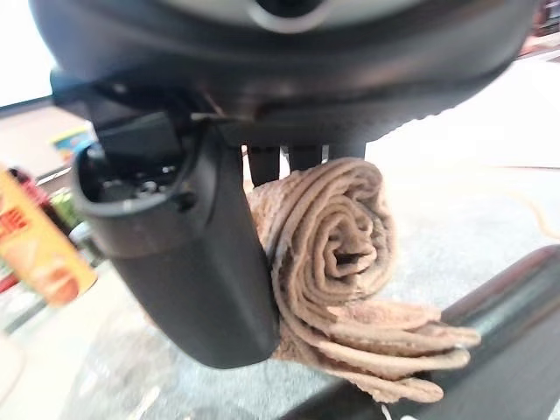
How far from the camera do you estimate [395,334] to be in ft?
0.315

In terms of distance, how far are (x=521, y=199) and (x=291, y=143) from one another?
0.889 feet

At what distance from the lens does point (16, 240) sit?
12.47 inches

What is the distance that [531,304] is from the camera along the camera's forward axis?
0.151 metres

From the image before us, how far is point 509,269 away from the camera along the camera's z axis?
0.576ft

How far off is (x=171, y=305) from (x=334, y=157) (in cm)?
6.9

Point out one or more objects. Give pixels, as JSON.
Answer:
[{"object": "rolled cloth", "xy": [340, 255]}]

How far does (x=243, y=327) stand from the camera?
7.9cm

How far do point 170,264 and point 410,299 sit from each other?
18.7 cm

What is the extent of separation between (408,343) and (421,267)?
0.434ft

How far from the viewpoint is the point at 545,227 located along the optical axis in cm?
20.0

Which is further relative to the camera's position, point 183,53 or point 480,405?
point 480,405

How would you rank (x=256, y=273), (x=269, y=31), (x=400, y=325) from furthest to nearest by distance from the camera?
(x=400, y=325), (x=256, y=273), (x=269, y=31)

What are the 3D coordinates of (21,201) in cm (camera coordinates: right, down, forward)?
(-30.6, -1.7, 31.5)

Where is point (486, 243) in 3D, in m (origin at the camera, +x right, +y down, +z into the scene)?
(0.165, 0.022, 0.209)

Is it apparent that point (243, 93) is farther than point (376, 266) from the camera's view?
No

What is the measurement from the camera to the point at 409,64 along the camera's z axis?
1.92 inches

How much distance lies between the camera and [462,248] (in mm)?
213
